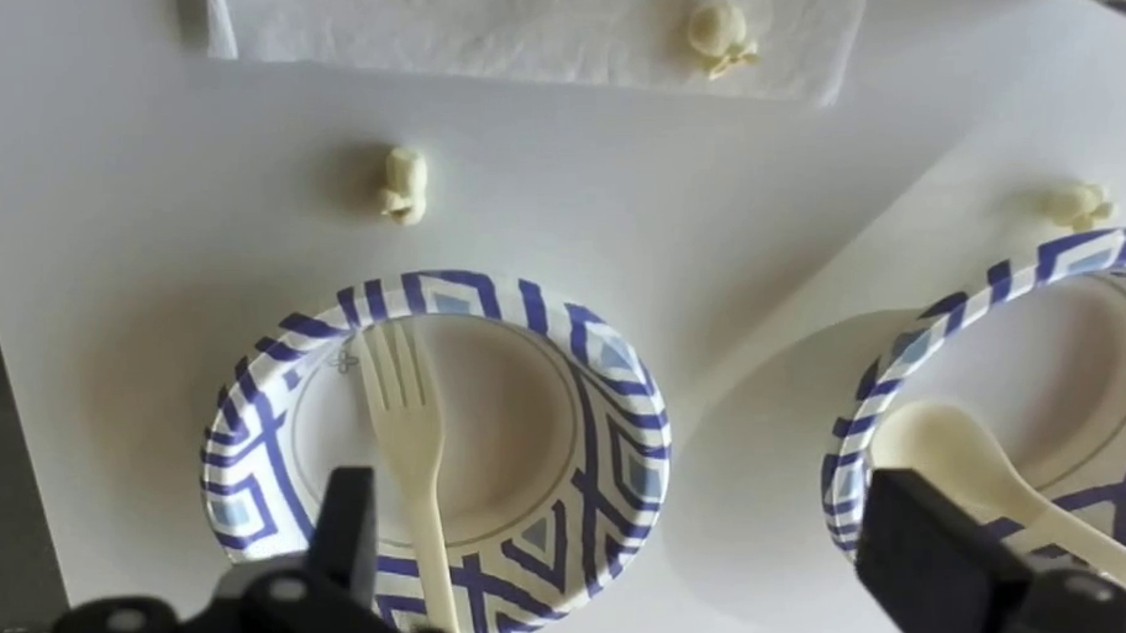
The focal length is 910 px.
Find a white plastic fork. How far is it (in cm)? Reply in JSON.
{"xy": [396, 378], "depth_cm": 30.6}
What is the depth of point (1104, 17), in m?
0.258
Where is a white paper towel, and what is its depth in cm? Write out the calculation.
Location: (562, 20)
Edges: (210, 30), (856, 30)
Apparent size = 856 - 210 = 646 px
True size ~ 18.0 cm
Depth = focal length * true size / apparent size = 910 * 18.0 / 646 = 25.4 cm
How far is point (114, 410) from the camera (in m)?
0.313
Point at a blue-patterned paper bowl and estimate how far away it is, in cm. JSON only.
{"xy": [529, 571], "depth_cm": 33.5}
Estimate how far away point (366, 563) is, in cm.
13.4
